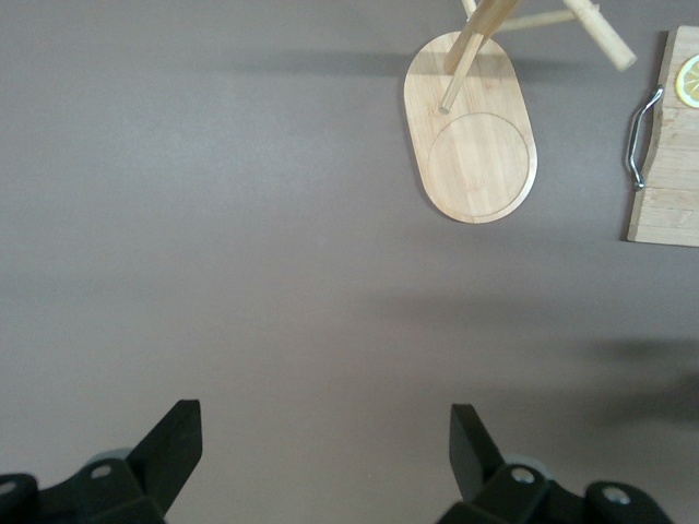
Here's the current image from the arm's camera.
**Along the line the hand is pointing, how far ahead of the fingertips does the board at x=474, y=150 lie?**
35.1 centimetres

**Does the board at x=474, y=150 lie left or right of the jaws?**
right

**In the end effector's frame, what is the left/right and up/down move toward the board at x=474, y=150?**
15.3 centimetres to the right, 17.0 centimetres up

